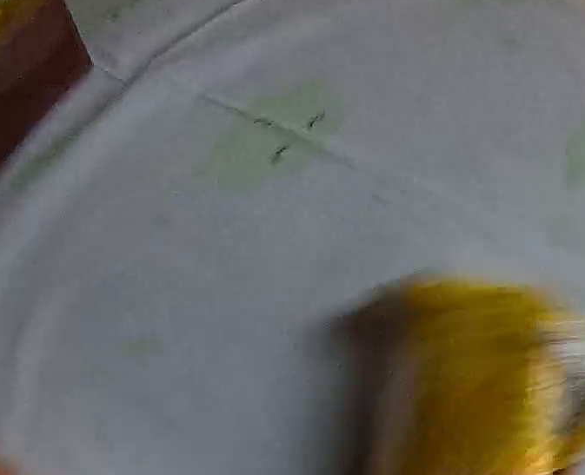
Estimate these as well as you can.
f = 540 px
Question: Depth estimate for point (508, 190), please. Use metres.
Answer: The camera is 0.180 m from point (508, 190).

Question: What depth does the camera see point (294, 122) at? Use metres.
Answer: It's 0.211 m away.

Question: Report the depth value at point (374, 188). Use metres.
Answer: Somewhere near 0.187 m.

Question: What's the 3D distance point (294, 122) to point (363, 418)? Use metres.
Answer: About 0.121 m, straight-line.

